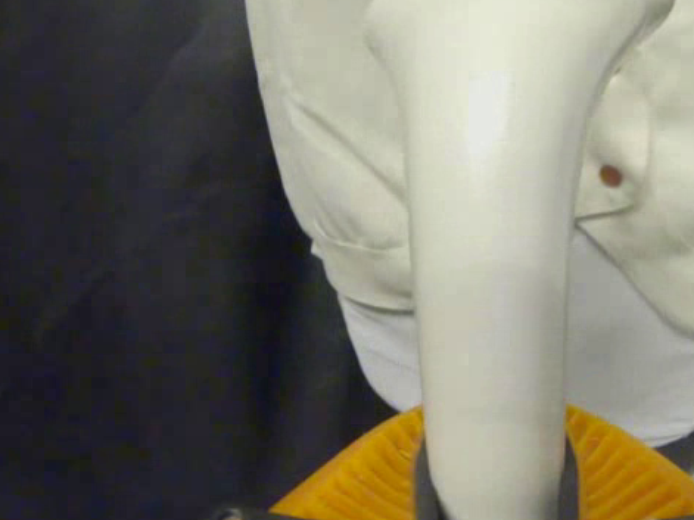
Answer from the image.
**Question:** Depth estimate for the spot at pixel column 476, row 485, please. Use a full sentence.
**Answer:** Measured from the camera, the spot at pixel column 476, row 485 is 96 millimetres away.

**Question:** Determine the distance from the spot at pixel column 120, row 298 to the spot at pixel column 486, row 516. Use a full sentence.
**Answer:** Going straight from the spot at pixel column 120, row 298 to the spot at pixel column 486, row 516 covers 466 millimetres.

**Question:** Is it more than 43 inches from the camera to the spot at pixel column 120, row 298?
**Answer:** nope

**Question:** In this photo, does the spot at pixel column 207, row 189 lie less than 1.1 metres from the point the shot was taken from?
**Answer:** yep

